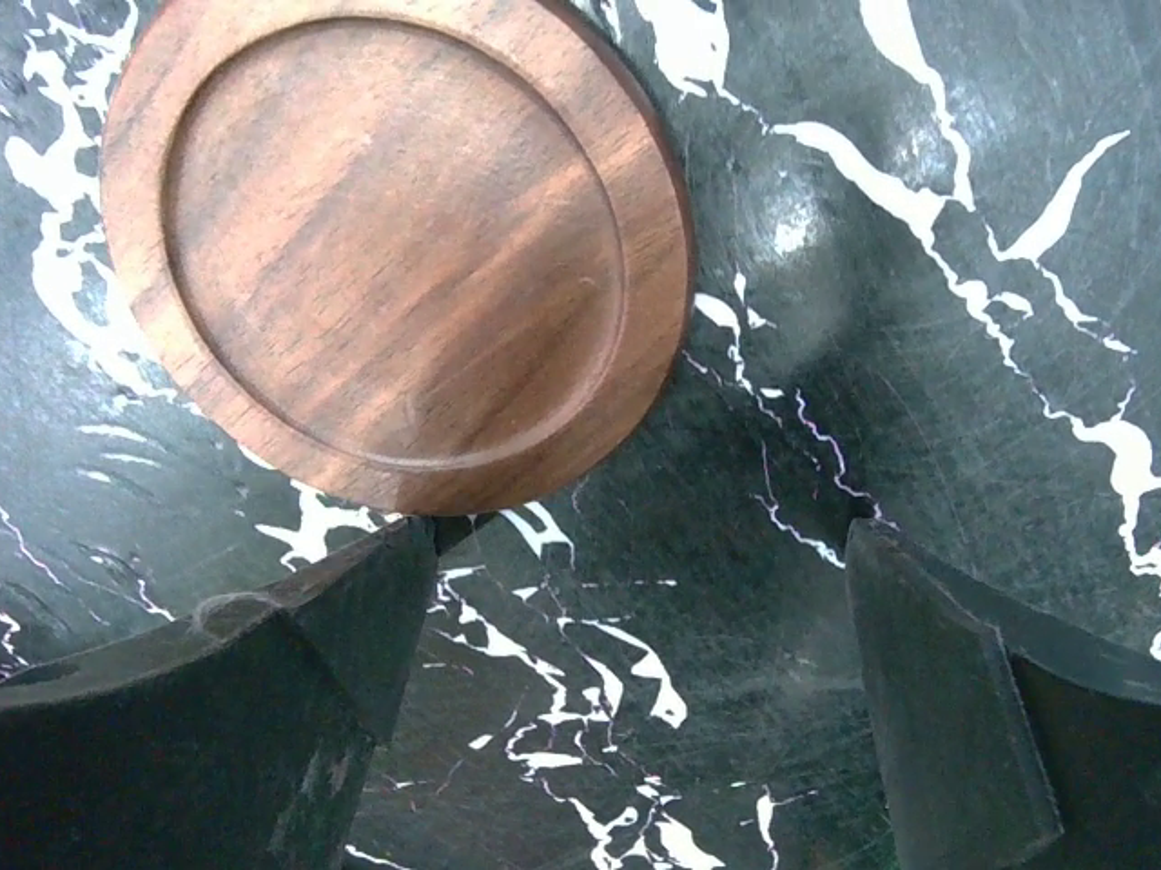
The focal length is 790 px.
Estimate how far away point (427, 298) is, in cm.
12.4
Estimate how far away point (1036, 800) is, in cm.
7.2
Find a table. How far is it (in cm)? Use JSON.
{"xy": [1085, 272], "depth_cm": 12.7}
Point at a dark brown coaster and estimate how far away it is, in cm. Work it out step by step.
Pixel: (394, 245)
Edges: (111, 258), (690, 258)
Size in pixels = 690 − 111 = 579 px
Real size ≈ 9.0 cm
Depth = focal length × real size / size in pixels = 790 × 9.0 / 579 = 12.3 cm
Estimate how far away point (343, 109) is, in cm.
11.2
